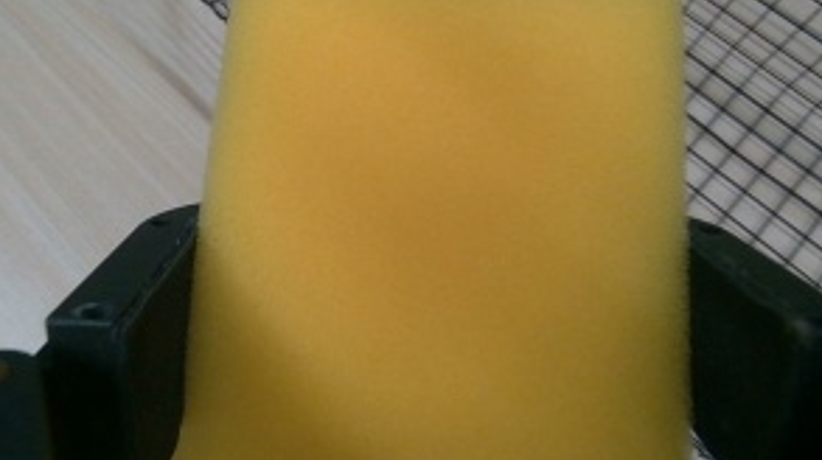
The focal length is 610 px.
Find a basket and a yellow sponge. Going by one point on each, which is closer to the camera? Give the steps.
Basket: at (820, 9), depth ≈ 25.5 cm
Yellow sponge: at (436, 357), depth ≈ 7.9 cm
Depths: 7.9 < 25.5
Closer: yellow sponge
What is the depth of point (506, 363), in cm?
7.9
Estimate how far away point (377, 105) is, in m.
0.086
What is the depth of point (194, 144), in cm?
24.9
